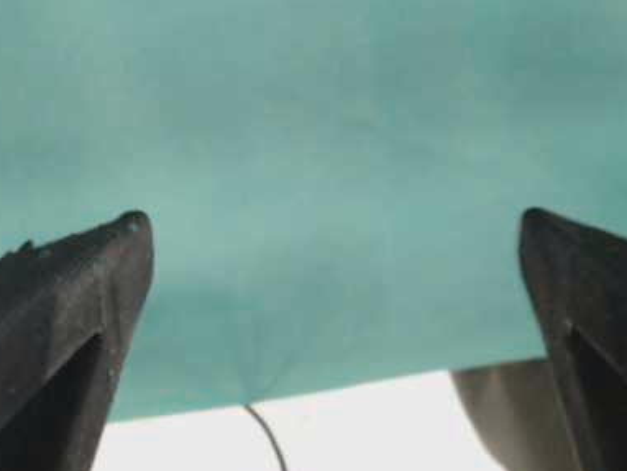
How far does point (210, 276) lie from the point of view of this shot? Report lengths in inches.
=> 17.6
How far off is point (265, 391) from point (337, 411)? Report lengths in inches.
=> 1.5
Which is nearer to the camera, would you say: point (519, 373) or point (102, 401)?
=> point (102, 401)
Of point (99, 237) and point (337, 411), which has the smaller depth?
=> point (99, 237)
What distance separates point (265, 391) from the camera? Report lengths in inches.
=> 19.2
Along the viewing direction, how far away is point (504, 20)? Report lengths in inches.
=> 15.7
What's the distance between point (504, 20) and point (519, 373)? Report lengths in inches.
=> 7.2
